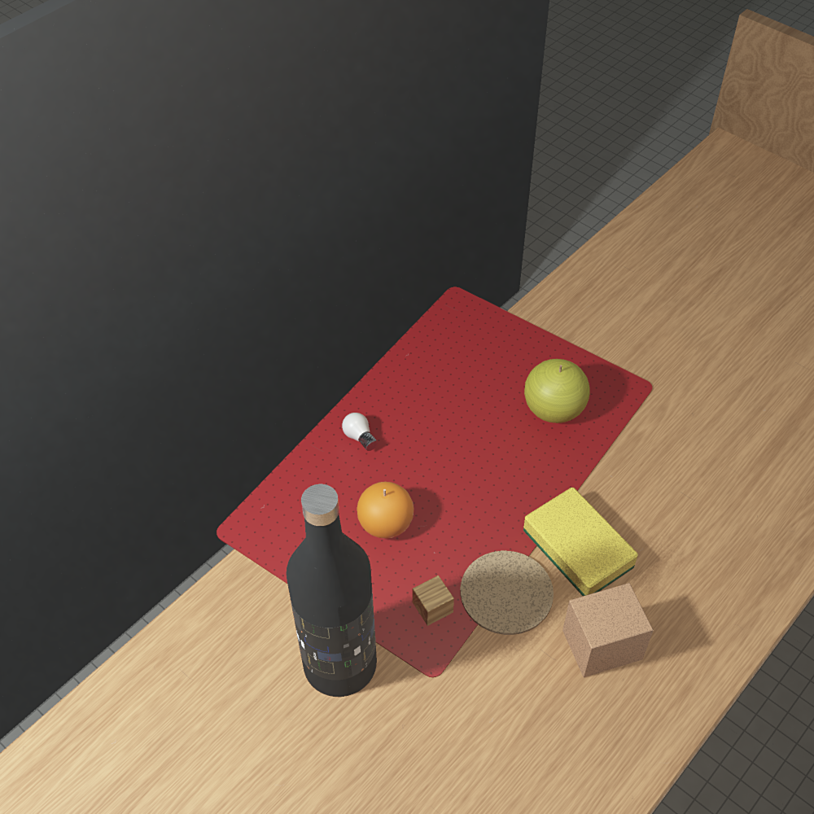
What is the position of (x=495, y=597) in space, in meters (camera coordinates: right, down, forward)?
(0.094, 0.203, 1.159)

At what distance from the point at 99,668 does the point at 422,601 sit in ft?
1.113

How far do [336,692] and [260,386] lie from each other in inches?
28.66

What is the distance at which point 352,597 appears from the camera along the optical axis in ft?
3.131

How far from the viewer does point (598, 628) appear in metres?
1.068

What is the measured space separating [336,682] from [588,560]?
297 mm

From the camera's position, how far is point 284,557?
3.924 ft

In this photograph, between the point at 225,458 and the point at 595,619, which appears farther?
the point at 225,458

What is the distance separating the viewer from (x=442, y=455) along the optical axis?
4.203 ft

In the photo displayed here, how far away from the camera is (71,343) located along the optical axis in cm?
134.3

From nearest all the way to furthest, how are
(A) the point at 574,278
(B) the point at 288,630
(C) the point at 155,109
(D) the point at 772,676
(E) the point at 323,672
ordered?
(E) the point at 323,672, (B) the point at 288,630, (C) the point at 155,109, (A) the point at 574,278, (D) the point at 772,676

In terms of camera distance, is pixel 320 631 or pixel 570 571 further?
pixel 570 571

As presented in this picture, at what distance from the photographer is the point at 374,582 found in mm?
1176

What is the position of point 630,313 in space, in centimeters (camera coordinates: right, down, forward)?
(29.3, -12.2, 142.5)

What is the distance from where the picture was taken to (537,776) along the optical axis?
3.427 feet

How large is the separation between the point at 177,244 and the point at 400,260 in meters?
0.536

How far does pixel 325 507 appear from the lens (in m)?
0.879

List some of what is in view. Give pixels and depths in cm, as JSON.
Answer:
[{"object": "bulb", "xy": [359, 430], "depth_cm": 127.3}, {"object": "sponge", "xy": [579, 542], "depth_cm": 117.2}]
